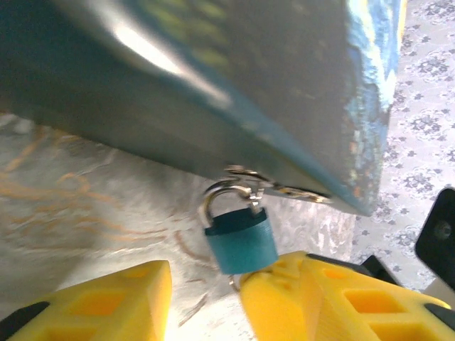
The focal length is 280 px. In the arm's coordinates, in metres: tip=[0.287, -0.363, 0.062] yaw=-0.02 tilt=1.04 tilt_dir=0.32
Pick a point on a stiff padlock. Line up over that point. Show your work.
Stiff padlock: pixel (239, 236)
Spot straight below the gripper: (144, 246)
Error right in the image ≈ 0.008 m
Error up in the image ≈ 0.011 m
Image right, in the arm's axes = (cos(yaw), sin(yaw)) = (cos(-0.02), sin(-0.02)) = (1.000, -0.020)
Image up, in the arm's axes = (-sin(yaw), cos(yaw)) = (0.020, 1.000)
Move = error right × image right + error up × image up = 0.008 × (1.000, -0.020) + 0.011 × (0.020, 1.000) = (0.008, 0.011) m
Target = tip + move = (0.287, -0.363) + (0.008, 0.011) = (0.295, -0.352) m
Distance to move = √(0.008² + 0.011²) = 0.014 m
Lined up before the move (within 0.02 m)? 0.014 < 0.02, so yes
